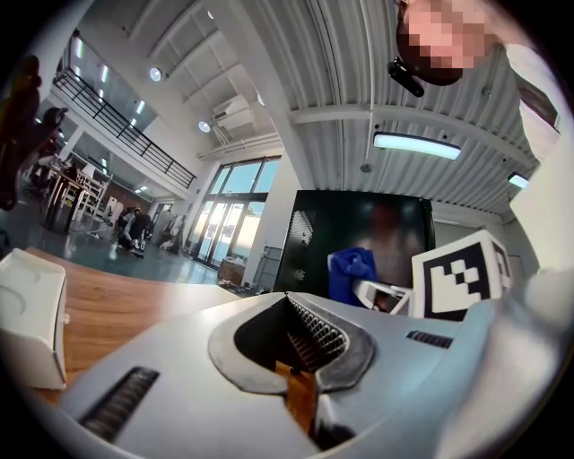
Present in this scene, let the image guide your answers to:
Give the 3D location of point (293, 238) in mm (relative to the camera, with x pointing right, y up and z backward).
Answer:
(22, -29, -356)

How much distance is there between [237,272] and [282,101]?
3479 mm

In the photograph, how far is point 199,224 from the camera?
16.593 feet

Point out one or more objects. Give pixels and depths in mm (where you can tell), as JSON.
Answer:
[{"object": "fridge", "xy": [359, 246]}, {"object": "cloth", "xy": [352, 273], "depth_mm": 199}]

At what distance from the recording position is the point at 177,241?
466.6cm

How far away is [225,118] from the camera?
4123mm

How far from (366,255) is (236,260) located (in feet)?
12.057

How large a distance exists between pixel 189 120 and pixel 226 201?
4.258 m

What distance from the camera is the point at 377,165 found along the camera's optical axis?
78.62 inches

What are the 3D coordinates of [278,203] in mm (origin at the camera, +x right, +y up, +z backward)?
(-190, 630, -3619)

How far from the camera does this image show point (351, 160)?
2110 millimetres

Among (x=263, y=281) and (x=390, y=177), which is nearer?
(x=390, y=177)

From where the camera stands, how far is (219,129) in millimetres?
4760

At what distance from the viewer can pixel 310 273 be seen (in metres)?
0.308

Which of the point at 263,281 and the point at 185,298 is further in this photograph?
the point at 263,281

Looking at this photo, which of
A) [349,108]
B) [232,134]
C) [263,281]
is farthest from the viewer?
[232,134]

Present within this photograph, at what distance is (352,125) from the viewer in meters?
1.504

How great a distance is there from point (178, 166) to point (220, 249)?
446.1cm
